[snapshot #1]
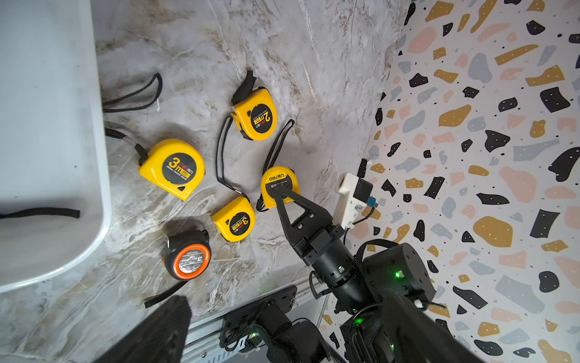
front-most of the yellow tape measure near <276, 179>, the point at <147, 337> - the point at <147, 337>
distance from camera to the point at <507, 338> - 42.2 cm
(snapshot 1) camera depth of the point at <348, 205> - 29.1 cm
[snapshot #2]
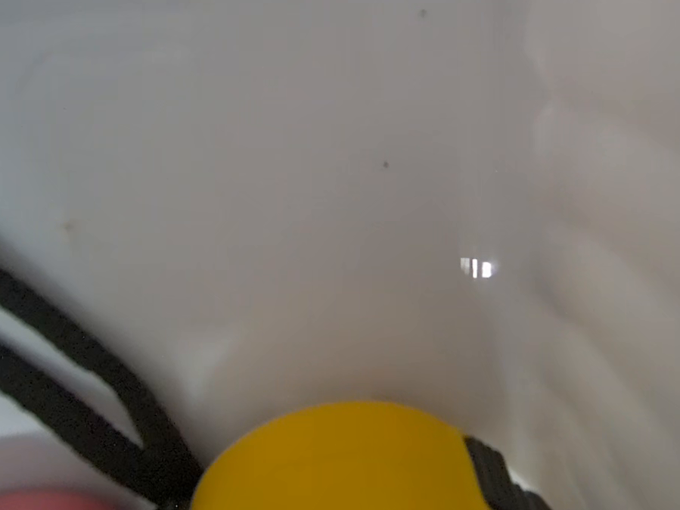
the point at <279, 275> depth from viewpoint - 7.9 cm
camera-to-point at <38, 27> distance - 6.0 cm
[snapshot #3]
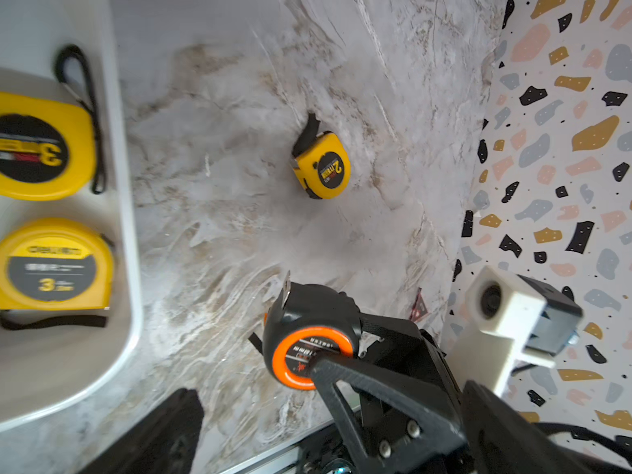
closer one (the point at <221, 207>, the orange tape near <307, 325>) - the orange tape near <307, 325>
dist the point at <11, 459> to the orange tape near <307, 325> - 24.8 cm
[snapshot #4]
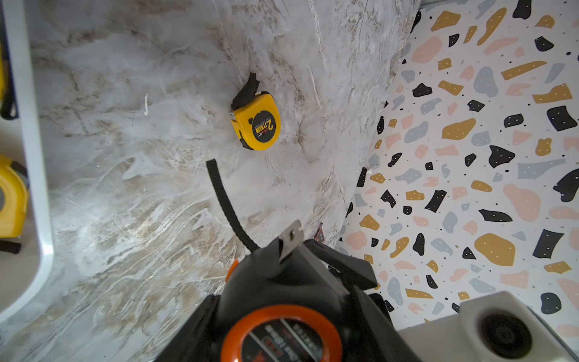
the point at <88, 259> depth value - 19.3 cm
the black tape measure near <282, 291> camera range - 7.1 cm
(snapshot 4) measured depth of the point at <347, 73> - 36.0 cm
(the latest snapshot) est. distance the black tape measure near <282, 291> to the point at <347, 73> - 38.3 cm
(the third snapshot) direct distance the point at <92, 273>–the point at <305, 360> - 15.2 cm
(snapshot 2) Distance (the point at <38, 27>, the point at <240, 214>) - 3.2 cm
